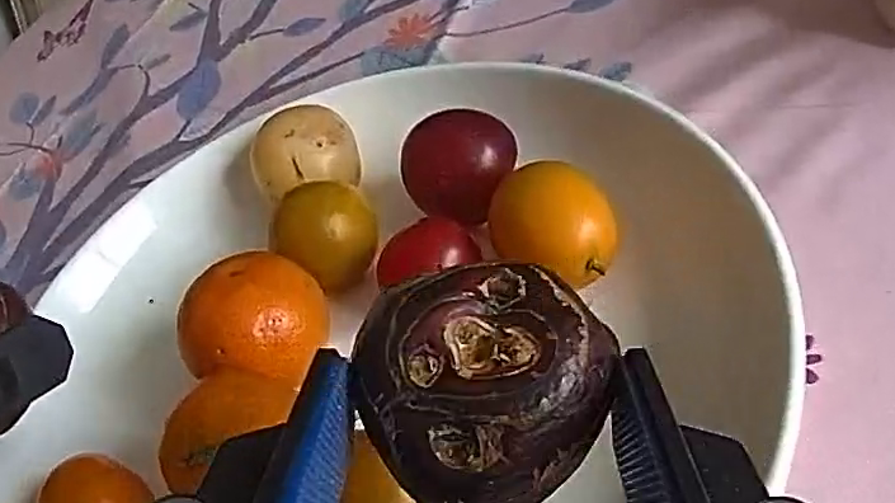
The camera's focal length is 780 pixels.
Taking depth into account, what's the distance between the white bowl located at (702, 285) and the dark fruit located at (483, 371) in inches?
Answer:
4.3 inches
Is the breadth of the dark fruit located at (483, 371) smaller than 4 inches?
Answer:
Yes
